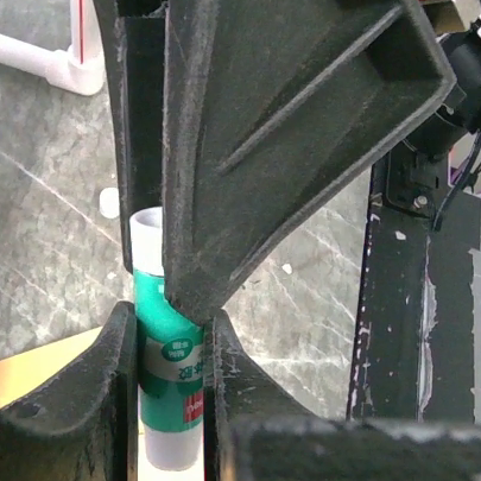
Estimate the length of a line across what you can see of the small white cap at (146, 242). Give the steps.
True size ≈ 1.6 cm
Endpoints: (145, 209), (147, 272)
Size in the image = √((147 - 145)² + (272 - 209)²) = 63 px
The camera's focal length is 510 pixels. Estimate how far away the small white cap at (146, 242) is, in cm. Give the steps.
Depth = focal length × true size / size in the image = 510 × 1.6 / 63 = 13.0 cm
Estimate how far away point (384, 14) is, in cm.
10.2
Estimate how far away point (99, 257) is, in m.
0.44
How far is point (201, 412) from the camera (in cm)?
7.6
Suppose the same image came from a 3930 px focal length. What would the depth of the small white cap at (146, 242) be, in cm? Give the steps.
Depth = focal length × true size / size in the image = 3930 × 1.6 / 63 = 99.8 cm
